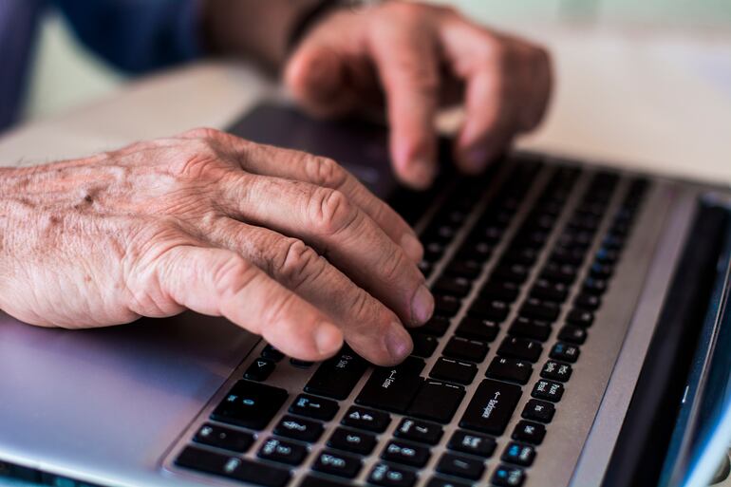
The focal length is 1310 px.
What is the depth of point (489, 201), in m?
0.57
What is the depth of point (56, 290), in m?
0.43
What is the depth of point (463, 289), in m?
0.48
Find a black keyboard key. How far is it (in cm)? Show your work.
Position in the image: (250, 404)
Edges: (211, 415), (287, 396)
Apparent span = sqrt((287 - 211)**2 + (415 - 396)**2) = 78 px
Physical span ~ 2.4 cm
Distance from the camera = focal length * physical span / apparent span = 1310 * 2.4 / 78 = 40.3 cm
